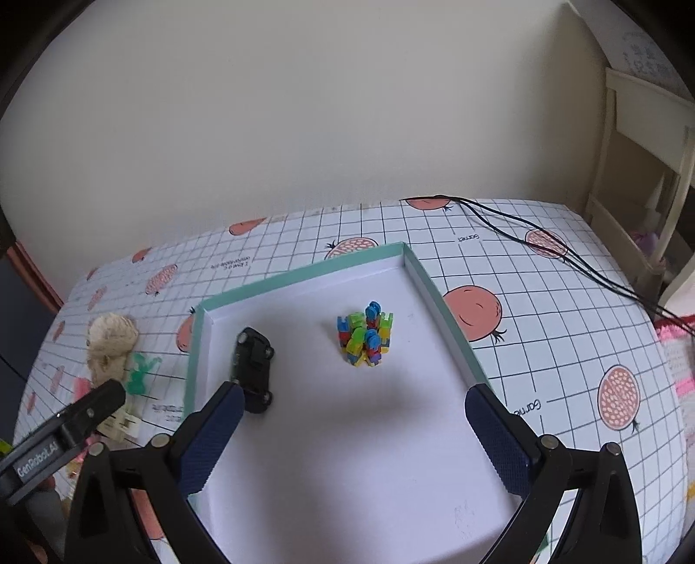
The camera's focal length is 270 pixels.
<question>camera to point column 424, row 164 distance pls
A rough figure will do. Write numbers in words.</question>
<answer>thirty-seven centimetres</answer>
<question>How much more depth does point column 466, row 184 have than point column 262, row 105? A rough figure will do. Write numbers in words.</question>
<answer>seven centimetres</answer>
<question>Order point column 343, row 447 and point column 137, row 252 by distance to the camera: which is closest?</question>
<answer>point column 343, row 447</answer>
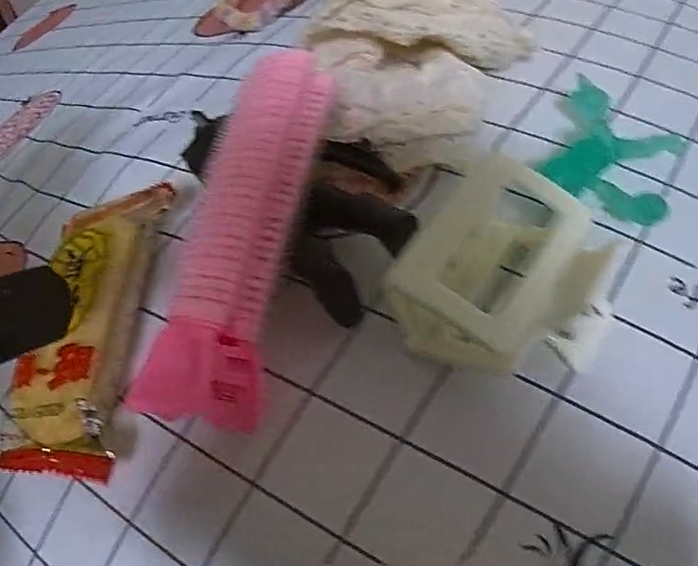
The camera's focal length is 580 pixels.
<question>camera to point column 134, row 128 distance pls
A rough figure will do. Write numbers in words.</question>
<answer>twenty-seven centimetres</answer>
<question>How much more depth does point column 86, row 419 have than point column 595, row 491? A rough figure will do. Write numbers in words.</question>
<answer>three centimetres</answer>
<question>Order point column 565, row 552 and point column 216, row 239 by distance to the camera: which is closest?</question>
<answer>point column 565, row 552</answer>
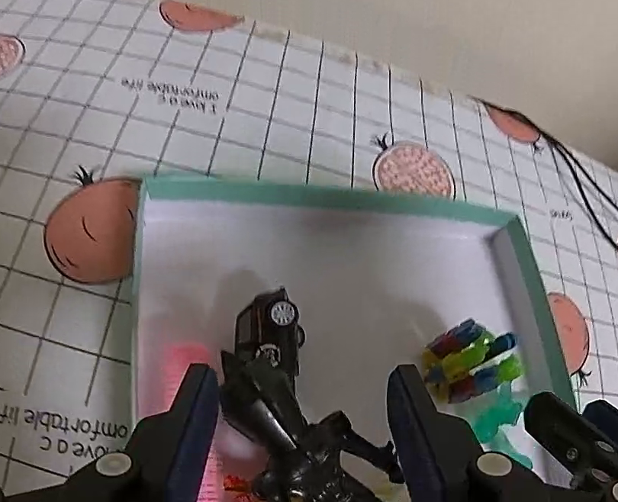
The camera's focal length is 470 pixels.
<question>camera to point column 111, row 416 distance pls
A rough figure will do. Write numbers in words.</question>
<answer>nineteen centimetres</answer>
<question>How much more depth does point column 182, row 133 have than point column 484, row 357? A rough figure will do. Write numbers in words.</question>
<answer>six centimetres</answer>
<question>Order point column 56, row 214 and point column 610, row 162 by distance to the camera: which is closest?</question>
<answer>point column 56, row 214</answer>
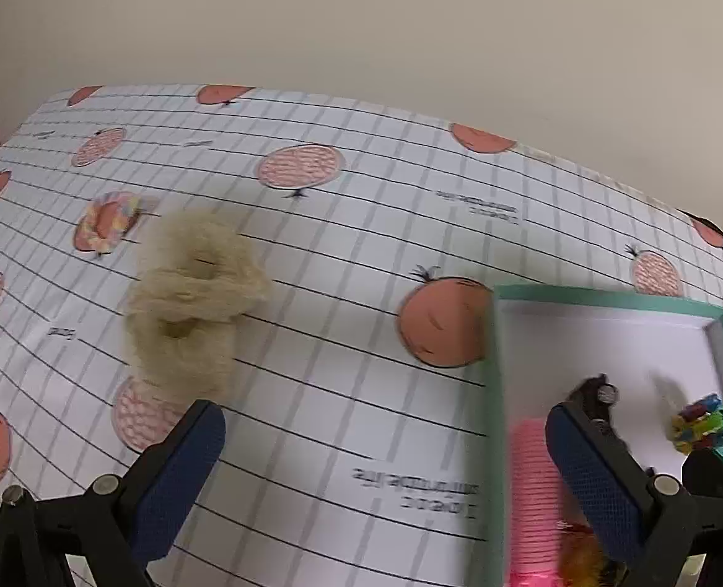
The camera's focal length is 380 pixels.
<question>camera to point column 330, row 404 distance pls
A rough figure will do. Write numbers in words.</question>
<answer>twenty centimetres</answer>
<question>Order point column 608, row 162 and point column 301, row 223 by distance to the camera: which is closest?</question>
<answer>point column 301, row 223</answer>
